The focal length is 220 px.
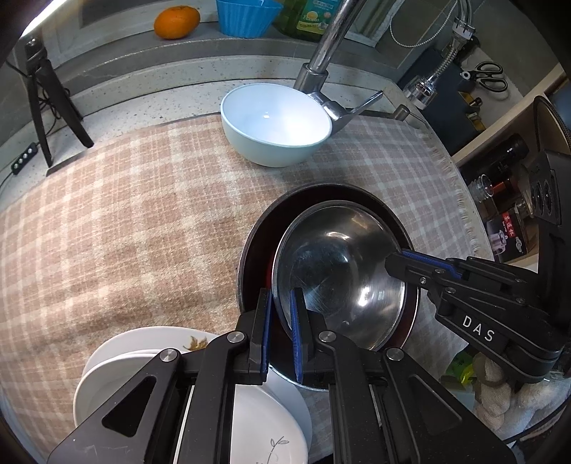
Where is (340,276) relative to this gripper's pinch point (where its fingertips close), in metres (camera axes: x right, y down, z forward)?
(0.046, -0.004, 0.036)

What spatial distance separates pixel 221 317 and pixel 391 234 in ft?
0.502

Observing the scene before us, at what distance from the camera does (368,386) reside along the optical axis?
5.1 cm

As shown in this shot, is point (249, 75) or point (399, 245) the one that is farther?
point (249, 75)

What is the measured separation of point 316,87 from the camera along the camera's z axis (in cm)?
23.5

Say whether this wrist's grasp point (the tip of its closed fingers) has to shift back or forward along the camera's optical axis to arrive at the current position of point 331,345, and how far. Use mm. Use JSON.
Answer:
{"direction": "back", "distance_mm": 58}

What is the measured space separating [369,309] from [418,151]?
0.353 metres

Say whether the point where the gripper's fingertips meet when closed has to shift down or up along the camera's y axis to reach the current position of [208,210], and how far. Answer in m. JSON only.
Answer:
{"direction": "up", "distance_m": 0.060}

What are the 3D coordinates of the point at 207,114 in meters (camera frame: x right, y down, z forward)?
(-0.109, -0.180, 0.272)

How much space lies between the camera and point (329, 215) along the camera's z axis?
5.94 inches

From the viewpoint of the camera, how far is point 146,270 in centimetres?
16.1

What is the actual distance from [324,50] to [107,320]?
357 mm

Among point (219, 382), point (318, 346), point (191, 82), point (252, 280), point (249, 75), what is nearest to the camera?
point (219, 382)

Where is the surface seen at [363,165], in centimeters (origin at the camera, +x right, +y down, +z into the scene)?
(11.2, -9.9, 27.7)

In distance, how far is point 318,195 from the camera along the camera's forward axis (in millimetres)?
146

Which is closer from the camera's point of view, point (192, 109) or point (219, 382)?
point (219, 382)

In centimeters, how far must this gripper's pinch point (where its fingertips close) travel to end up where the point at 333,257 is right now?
5.7

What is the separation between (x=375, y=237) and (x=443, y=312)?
84 mm

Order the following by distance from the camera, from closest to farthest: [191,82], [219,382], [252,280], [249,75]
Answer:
[219,382]
[252,280]
[191,82]
[249,75]

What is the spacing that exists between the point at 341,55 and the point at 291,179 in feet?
1.173

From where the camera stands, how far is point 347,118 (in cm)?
24.5

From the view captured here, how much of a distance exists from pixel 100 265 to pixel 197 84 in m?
0.326

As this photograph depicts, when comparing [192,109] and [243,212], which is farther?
[192,109]

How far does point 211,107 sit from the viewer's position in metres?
0.281

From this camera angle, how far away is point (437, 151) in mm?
385

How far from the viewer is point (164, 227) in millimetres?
179

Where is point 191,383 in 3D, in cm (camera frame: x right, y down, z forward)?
(-3.3, 5.4, 6.3)
